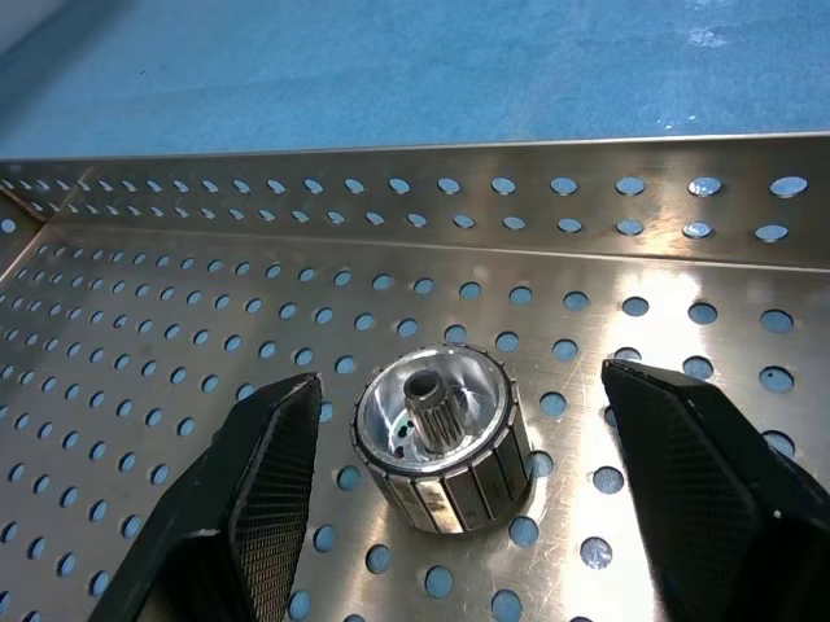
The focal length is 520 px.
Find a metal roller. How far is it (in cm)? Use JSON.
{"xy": [438, 437], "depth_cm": 10.0}
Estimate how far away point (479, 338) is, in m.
0.148
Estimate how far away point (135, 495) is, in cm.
15.6
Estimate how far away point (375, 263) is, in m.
0.178
